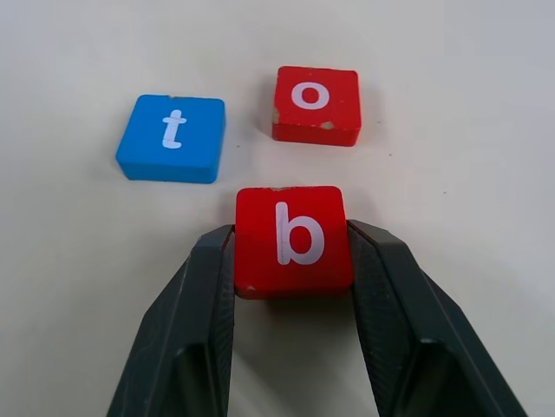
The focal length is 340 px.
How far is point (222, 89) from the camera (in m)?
0.135
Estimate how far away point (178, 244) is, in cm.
10.2
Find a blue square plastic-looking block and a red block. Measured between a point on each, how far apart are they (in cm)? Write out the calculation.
Blue square plastic-looking block: pixel (172, 139), depth ≈ 10.9 cm
Red block: pixel (291, 239), depth ≈ 9.3 cm
Offset across the image ≈ 4.8 cm
Depth offset = 10.9 - 9.3 = 1.6 cm
Distance = sqrt(offset across the image^2 + depth offset^2) = sqrt(4.8^2 + 1.6^2) = 5.1 cm
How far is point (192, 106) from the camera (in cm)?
11.7
